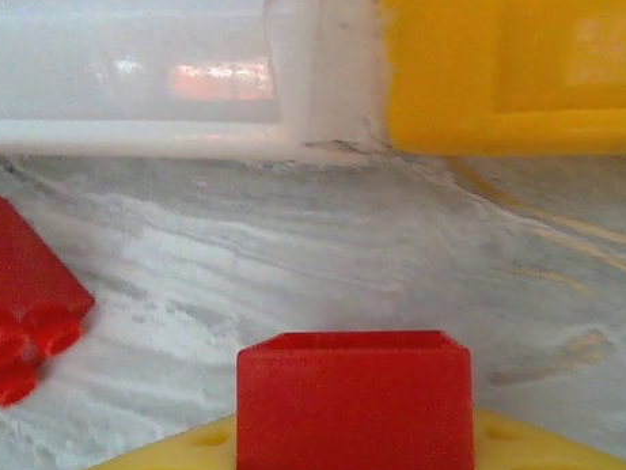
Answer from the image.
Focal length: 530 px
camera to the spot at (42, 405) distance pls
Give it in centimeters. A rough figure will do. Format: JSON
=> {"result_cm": 13}
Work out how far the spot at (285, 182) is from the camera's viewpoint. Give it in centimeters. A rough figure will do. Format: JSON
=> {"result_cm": 12}
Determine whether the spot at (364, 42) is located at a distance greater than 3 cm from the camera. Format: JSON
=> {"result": true}
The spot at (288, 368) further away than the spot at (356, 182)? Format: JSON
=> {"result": false}
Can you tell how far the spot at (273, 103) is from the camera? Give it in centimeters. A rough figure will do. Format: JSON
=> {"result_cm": 8}
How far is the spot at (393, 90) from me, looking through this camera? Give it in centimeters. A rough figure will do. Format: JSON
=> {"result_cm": 7}
